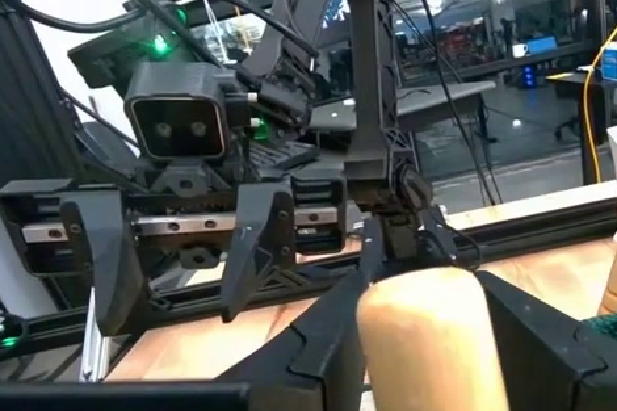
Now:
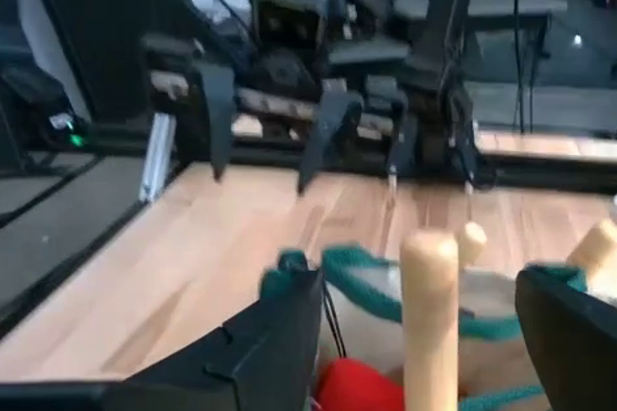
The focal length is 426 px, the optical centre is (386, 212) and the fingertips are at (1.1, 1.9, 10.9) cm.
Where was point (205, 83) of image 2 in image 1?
[83, 215]
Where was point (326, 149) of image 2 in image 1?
[254, 255]
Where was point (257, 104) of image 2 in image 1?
[165, 229]
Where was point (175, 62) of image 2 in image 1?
[55, 208]
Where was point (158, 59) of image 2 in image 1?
[27, 208]
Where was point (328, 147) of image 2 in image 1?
[258, 253]
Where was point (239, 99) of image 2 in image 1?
[139, 227]
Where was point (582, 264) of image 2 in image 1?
out of view
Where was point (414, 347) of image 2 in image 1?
out of view
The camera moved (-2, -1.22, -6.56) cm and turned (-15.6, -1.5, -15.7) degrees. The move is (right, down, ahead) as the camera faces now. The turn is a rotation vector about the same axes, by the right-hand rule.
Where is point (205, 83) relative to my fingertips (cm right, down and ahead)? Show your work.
Same point in image 1: (83, 215)
Lens distortion: small
Corrected for the turn = (83, 215) rotated by (15.6, 1.5, 15.7) degrees = (108, 13)
Shift in x = 108 - 205 = -97 px
Pixels from centre = 108 - 386 = -278 px
Depth = (focal length * move right - pixels from centre * move ahead) / shift = (426 * (-2) - (-278) * (-6.56)) / (-97) = (-852 - 1823.68) / (-97) = -2675.68 / (-97) = 27.6 cm
Right of the camera = (x - centre x) * depth / focal length = (205 - 386) * 27.6 / 426 = -11.7 cm
Down from the camera = (y - centre y) * depth / focal length = (83 - 212) * 27.6 / 426 = -8.4 cm
From the fingertips = (right, down, depth) - fingertips = (-11.7, -8.4, 27.6) - (1.1, 1.9, 10.9) = (-12.8, -10.3, 16.7) cm
Between the fingers? no
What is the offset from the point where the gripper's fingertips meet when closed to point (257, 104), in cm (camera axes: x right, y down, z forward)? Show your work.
Same point in image 1: (165, 229)
Lens distortion: small
Corrected for the turn = (165, 229) rotated by (15.6, 1.5, 15.7) degrees = (189, 51)
Shift in x = 189 - 257 = -68 px
Pixels from centre = 189 - 386 = -197 px
Depth = (focal length * move right - pixels from centre * move ahead) / shift = (426 * (-2) - (-197) * (-6.56)) / (-68) = (-852 - 1292.32) / (-68) = -2144.32 / (-68) = 31.5 cm
Right of the camera = (x - centre x) * depth / focal length = (257 - 386) * 31.5 / 426 = -9.5 cm
Down from the camera = (y - centre y) * depth / focal length = (104 - 212) * 31.5 / 426 = -8.0 cm
From the fingertips = (right, down, depth) - fingertips = (-9.5, -8.0, 31.5) - (1.1, 1.9, 10.9) = (-10.6, -9.9, 20.6) cm
Between the fingers? no
